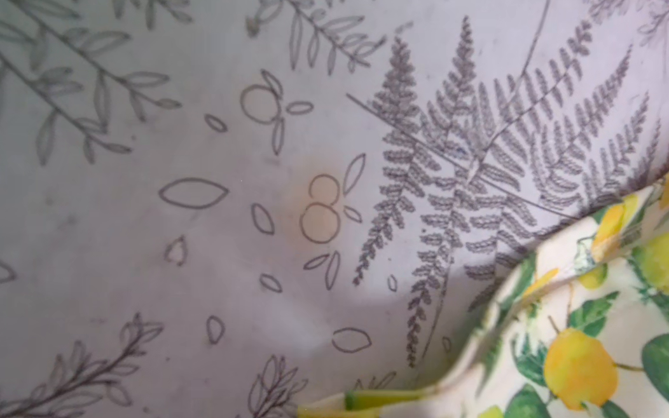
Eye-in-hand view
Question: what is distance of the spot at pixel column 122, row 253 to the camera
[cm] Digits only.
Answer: 7.4

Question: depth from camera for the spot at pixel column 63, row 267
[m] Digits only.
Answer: 0.071

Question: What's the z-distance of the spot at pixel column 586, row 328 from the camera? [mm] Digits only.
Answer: 121

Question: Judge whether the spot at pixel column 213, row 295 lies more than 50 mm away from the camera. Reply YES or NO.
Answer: YES

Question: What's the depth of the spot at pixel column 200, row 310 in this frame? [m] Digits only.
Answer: 0.080

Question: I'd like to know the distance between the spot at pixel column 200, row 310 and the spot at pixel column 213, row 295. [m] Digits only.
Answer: 0.003

